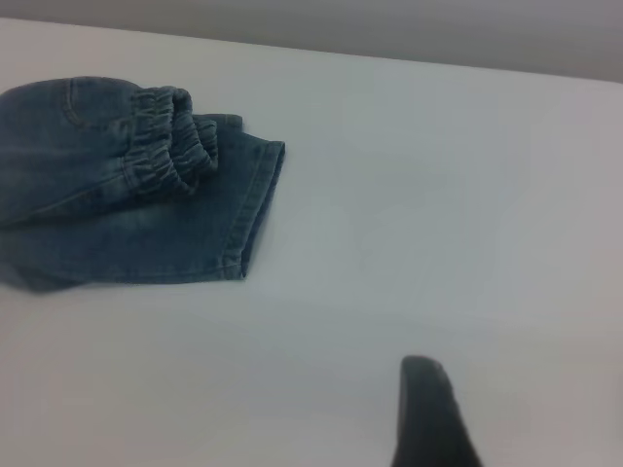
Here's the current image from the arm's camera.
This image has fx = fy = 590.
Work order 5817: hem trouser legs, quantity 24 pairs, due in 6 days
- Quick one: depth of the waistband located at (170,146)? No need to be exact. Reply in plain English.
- Approximately 57 cm.
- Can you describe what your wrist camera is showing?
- A dark blue garment with a gathered elastic band lies folded at the left, running out of view, on a plain pale surface. A blurry dark gripper finger pokes up from the bottom edge. The rest of the surface looks empty, with a greyer strip along the top.
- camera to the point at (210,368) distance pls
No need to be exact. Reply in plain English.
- Its depth is about 47 cm.
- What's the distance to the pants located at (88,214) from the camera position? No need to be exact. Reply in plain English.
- It's roughly 55 cm from the lens.
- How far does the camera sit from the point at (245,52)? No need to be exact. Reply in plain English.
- I'd estimate 77 cm.
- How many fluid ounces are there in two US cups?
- There are 16 fluid ounces in two US cups.
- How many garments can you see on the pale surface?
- I can see one garment.
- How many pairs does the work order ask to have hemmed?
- The work order asks for 24 pairs to be hemmed.
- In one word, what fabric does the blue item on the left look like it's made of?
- Denim
